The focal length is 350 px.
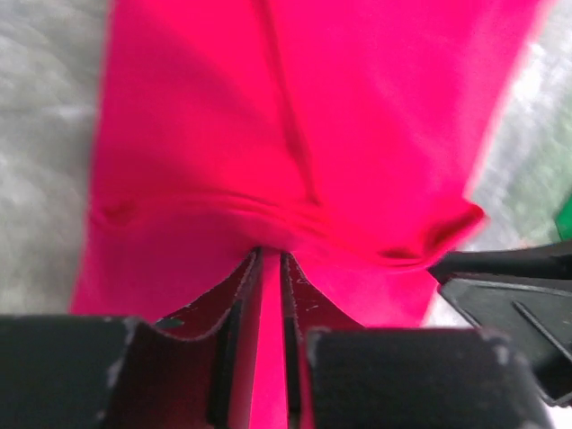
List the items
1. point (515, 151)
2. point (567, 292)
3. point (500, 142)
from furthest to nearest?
1. point (515, 151)
2. point (500, 142)
3. point (567, 292)

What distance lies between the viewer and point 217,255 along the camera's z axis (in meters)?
0.146

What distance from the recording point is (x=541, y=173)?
13.76 inches

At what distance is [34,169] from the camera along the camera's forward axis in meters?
0.103

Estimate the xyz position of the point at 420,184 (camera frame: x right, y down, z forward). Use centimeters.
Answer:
(7.4, -1.6, 19.3)

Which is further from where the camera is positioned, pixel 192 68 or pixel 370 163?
pixel 370 163

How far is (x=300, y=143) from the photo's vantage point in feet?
0.487

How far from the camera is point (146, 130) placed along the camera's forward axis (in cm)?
11.4

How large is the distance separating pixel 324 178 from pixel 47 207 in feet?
0.348

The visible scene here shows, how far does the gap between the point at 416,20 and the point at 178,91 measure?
116 mm

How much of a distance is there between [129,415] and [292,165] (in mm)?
124

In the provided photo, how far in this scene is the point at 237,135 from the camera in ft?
0.437

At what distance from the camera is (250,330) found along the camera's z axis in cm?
11.8

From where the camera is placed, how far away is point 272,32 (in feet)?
0.408

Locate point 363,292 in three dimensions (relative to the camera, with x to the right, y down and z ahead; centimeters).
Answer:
(4.7, 4.8, 21.5)

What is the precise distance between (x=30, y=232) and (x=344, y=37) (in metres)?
0.133

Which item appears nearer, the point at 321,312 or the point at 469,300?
the point at 321,312

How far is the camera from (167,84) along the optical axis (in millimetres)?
112

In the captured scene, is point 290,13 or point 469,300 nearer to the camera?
point 290,13

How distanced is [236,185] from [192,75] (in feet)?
0.141

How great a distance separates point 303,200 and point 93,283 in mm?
89

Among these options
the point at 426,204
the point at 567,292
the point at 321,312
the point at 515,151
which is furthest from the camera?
the point at 515,151

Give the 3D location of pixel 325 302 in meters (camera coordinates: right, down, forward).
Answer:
(0.010, 0.023, 0.091)
